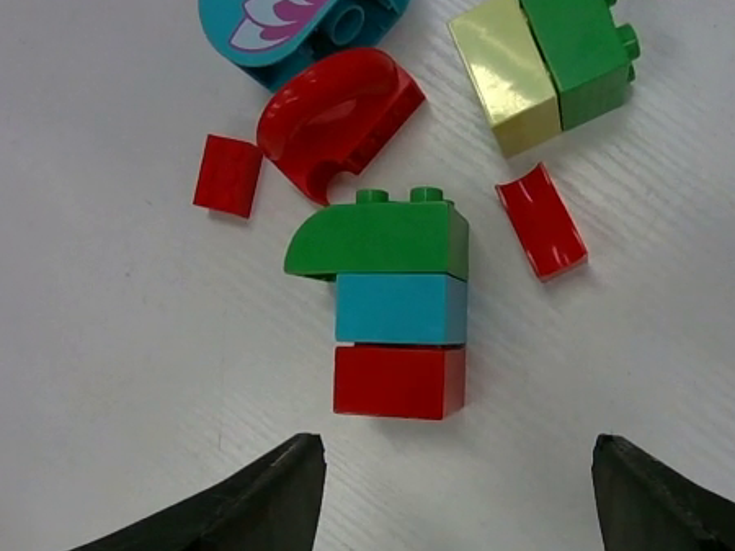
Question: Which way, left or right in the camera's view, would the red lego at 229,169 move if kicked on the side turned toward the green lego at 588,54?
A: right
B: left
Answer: B

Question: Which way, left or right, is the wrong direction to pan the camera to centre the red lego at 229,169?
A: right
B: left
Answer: A

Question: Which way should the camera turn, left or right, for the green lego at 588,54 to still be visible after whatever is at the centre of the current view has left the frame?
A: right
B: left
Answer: A

